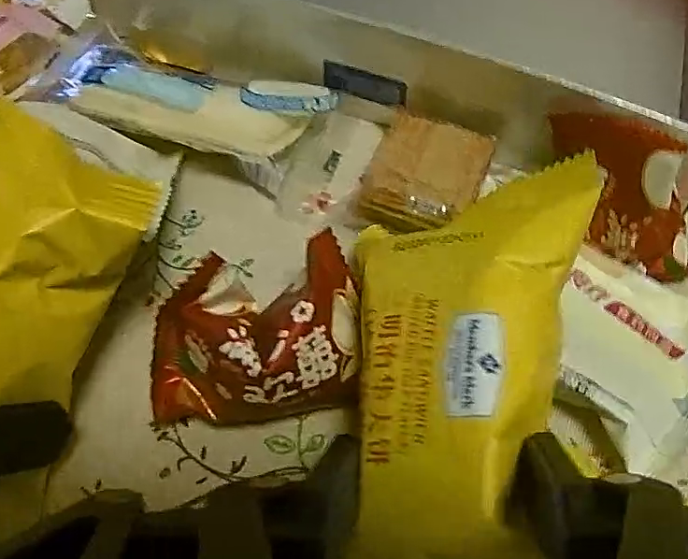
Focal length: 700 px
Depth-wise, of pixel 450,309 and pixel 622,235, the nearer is pixel 450,309.
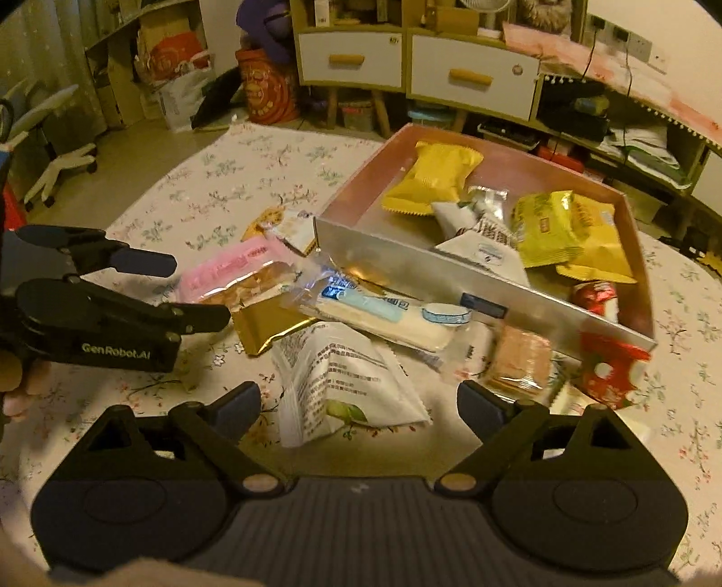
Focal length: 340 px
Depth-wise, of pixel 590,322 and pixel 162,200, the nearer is pixel 590,322.
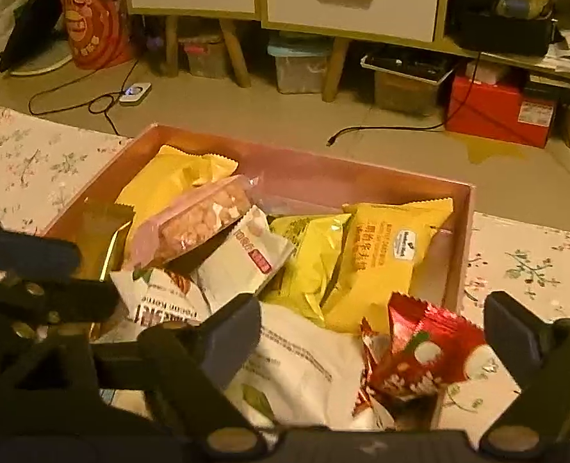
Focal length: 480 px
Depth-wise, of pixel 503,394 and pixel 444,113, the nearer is pixel 503,394.
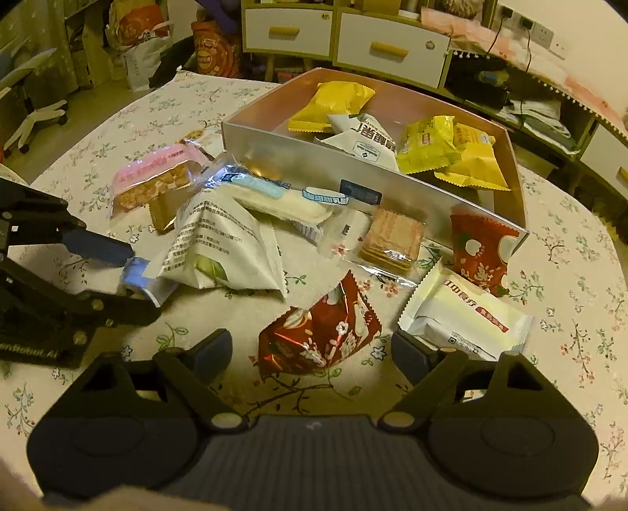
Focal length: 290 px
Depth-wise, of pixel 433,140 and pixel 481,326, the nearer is pixel 481,326.
